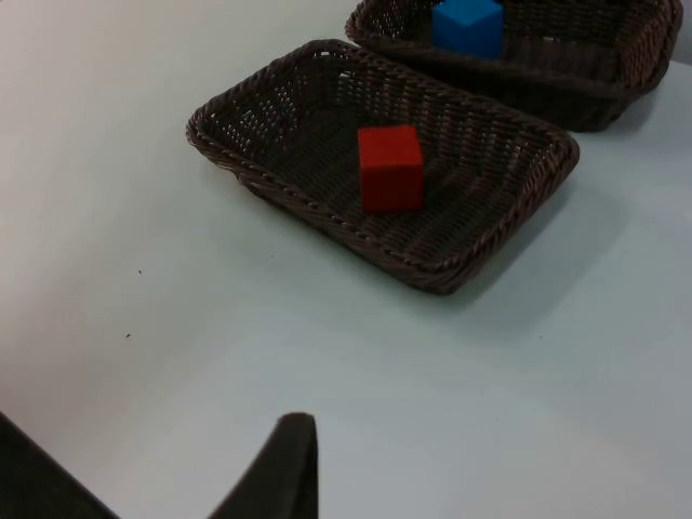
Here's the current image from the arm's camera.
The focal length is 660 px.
### Is the camera more than 970mm away from the spot at (394, 295)? Yes or no?
No

### Estimate the real-world distance between the spot at (320, 251) and the spot at (451, 95).
177mm

### farther from camera: the spot at (362, 463) than the spot at (169, 328)? Yes or no?
No

### If you stretched a string from the spot at (169, 328) straight to the spot at (394, 295), how long would it be?
173mm

### Taking depth into account, what's the distance between the spot at (388, 170) and the spot at (362, 463)?
225mm

### Depth of the spot at (451, 95) from the viewer?
568mm

### camera to the spot at (320, 251) distance pls
542mm

